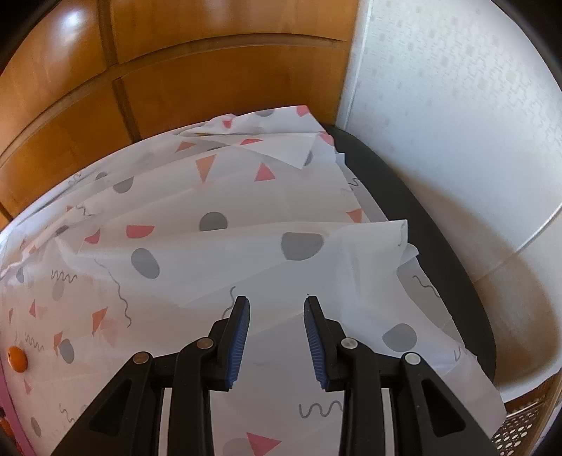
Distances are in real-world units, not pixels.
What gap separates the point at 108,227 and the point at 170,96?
8.21 inches

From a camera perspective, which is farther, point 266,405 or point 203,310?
point 203,310

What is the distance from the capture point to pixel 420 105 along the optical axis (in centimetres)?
21.4

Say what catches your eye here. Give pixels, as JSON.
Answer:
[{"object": "small orange", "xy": [18, 358]}]

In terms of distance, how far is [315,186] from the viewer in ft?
0.819

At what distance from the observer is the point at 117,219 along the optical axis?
0.206 meters

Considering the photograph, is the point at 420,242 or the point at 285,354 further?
the point at 420,242

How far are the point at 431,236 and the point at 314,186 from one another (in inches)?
6.81

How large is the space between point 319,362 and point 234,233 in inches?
4.48

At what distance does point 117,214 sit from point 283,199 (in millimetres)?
202

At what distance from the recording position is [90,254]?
0.555ft

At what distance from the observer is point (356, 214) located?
240 mm

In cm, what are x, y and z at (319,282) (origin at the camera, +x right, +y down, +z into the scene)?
(3.3, 2.9, 16.1)

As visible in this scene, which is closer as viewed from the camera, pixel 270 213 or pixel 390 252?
pixel 390 252

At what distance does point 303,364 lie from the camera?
15.3 centimetres

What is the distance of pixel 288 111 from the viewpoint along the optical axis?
0.230 metres

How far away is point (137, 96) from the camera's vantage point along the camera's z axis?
21.1cm

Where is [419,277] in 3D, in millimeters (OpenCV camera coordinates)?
(160, 37, 201)
